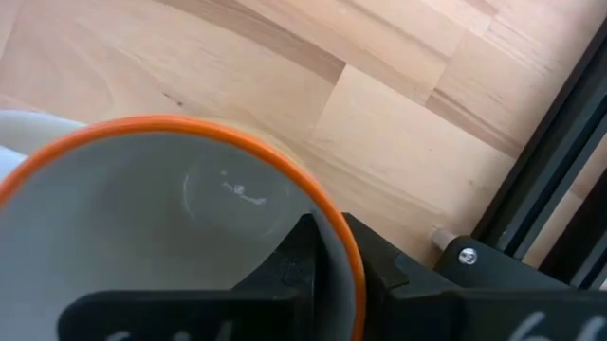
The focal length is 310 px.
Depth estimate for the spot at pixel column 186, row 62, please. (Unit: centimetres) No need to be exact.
About 16 cm from the camera.
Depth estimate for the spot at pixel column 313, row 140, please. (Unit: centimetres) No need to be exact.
About 17 cm from the camera.
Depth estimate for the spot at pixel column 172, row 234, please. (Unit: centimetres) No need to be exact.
About 13 cm from the camera.
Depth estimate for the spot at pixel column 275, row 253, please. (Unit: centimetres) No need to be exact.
About 7 cm from the camera.
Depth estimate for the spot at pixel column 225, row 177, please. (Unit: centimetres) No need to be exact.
About 15 cm from the camera.
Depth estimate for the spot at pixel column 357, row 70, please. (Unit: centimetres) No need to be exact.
About 17 cm from the camera.
